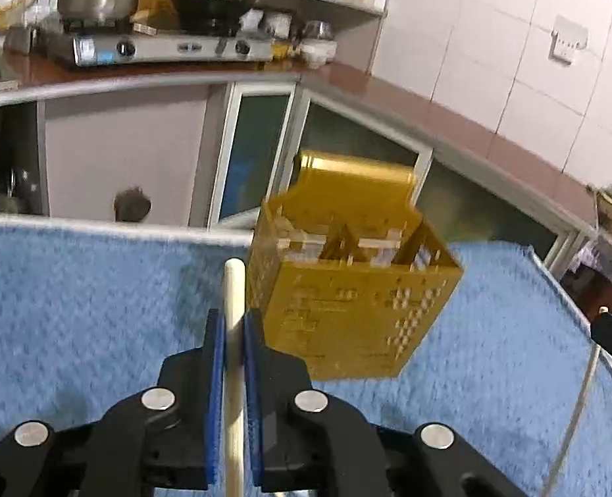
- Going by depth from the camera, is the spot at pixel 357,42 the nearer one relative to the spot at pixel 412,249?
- Nope.
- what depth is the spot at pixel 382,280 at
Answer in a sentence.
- Its depth is about 27.9cm.
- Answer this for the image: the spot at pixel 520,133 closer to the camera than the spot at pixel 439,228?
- Nope.
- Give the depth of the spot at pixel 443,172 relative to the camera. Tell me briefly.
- About 117.7cm.
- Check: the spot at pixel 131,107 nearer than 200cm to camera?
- Yep.
